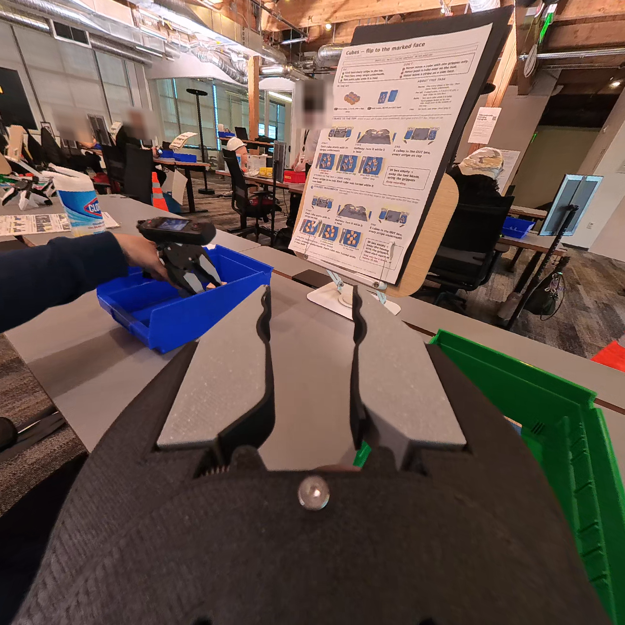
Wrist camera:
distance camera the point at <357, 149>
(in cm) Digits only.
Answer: 54.8
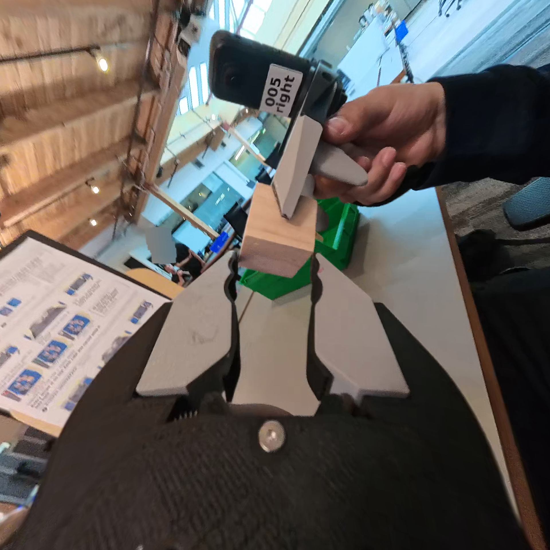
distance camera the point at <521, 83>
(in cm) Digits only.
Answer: 19.6
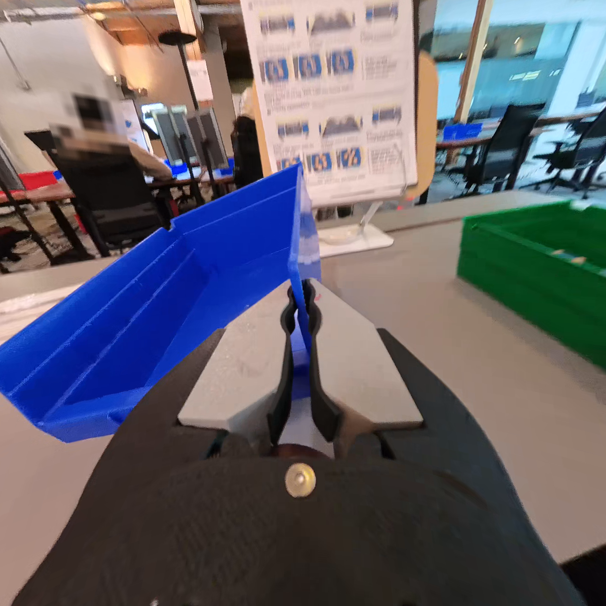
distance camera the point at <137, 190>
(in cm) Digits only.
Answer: 177.1
